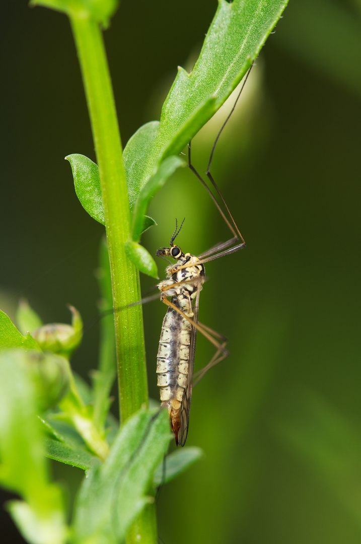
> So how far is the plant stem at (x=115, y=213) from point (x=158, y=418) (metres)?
My estimate is 0.017 m.
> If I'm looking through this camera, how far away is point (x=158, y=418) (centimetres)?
Around 5.9 cm.
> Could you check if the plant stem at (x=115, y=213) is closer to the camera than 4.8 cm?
no
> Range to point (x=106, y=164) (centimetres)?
6.0 cm or so.
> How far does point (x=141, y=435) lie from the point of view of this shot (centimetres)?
It's 5.8 cm away.
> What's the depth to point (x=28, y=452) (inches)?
About 2.0 in.
